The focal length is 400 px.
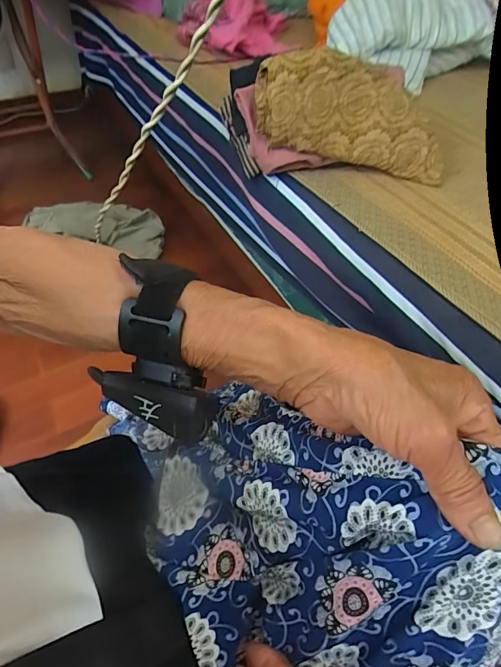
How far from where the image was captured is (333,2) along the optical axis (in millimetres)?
820

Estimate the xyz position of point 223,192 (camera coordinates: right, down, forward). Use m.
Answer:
(-0.051, -0.270, 0.769)

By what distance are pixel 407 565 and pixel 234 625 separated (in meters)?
0.139

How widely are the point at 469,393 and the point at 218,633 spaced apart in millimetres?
217

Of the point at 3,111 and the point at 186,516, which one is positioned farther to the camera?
the point at 3,111

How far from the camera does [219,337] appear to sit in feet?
0.689

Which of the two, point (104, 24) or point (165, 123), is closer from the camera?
point (165, 123)

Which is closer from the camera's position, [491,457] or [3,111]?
[491,457]

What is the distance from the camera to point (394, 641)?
199 mm

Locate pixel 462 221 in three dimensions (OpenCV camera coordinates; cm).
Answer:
(27.8, -14.8, 52.7)

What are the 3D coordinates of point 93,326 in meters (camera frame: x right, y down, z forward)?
(-0.086, -0.004, 0.220)

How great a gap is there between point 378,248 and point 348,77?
0.741 ft

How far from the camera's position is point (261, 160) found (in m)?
0.544

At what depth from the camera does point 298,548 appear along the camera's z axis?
231 mm

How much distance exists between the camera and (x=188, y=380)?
237mm

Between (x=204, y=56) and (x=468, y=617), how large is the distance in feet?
2.869

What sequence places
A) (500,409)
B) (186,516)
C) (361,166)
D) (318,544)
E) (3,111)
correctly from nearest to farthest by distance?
(318,544)
(186,516)
(500,409)
(361,166)
(3,111)

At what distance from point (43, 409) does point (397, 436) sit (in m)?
0.760

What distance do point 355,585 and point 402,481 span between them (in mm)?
62

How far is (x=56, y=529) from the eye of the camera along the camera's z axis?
8.55 inches

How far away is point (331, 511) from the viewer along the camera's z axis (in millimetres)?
207

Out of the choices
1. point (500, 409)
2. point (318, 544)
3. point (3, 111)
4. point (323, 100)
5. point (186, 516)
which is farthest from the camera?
point (3, 111)

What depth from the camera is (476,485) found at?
17.5 cm
